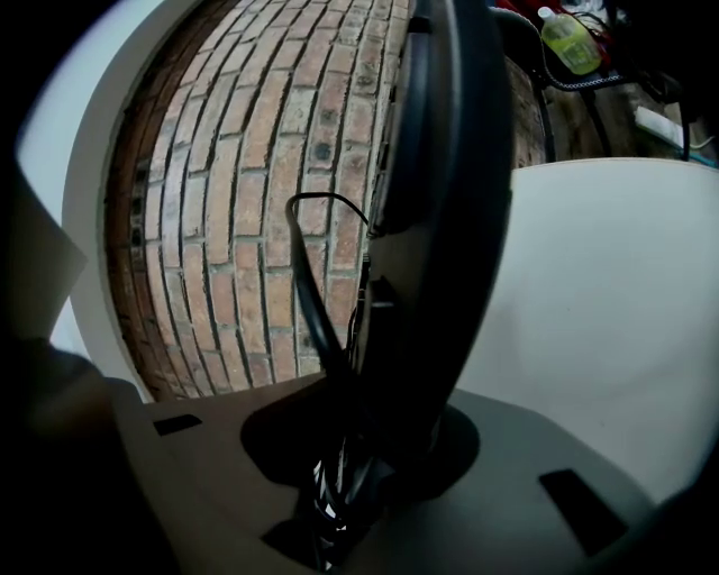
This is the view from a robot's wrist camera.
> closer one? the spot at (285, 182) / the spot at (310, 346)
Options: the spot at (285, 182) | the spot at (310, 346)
the spot at (285, 182)
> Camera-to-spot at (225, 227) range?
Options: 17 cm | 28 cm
28 cm
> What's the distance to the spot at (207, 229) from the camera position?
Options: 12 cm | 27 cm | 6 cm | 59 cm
27 cm
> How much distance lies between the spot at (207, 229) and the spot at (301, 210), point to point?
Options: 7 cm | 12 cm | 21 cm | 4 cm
21 cm
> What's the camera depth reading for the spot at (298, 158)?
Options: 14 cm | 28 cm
28 cm
